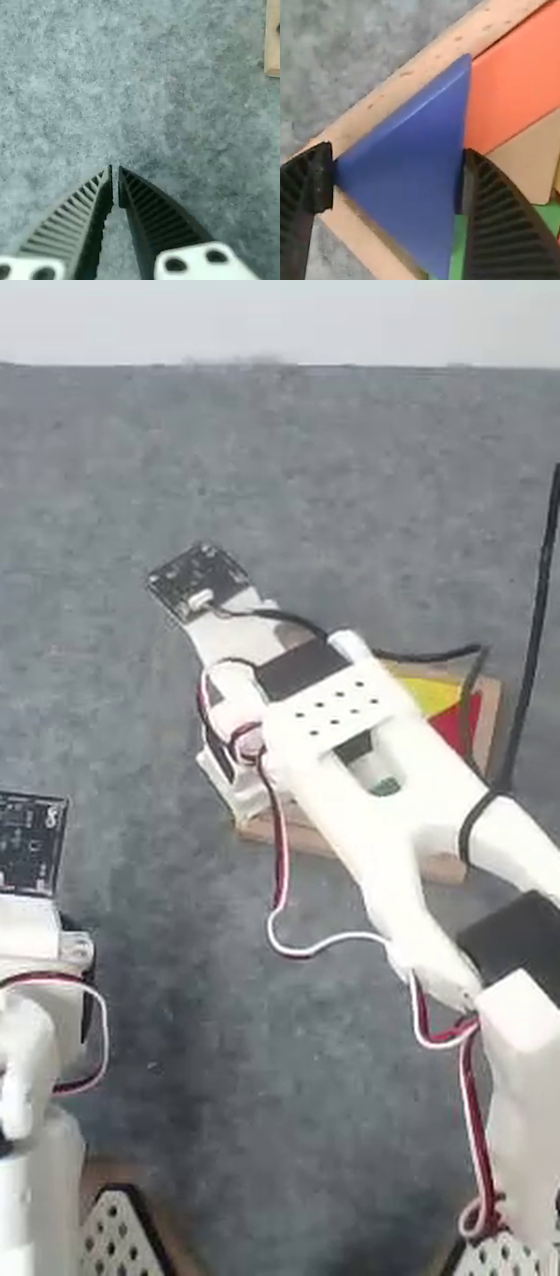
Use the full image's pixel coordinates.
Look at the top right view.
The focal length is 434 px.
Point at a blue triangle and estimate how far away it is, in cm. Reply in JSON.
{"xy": [416, 170], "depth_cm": 12.3}
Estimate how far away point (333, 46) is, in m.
0.137
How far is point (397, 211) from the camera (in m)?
0.127
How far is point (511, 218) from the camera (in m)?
0.098
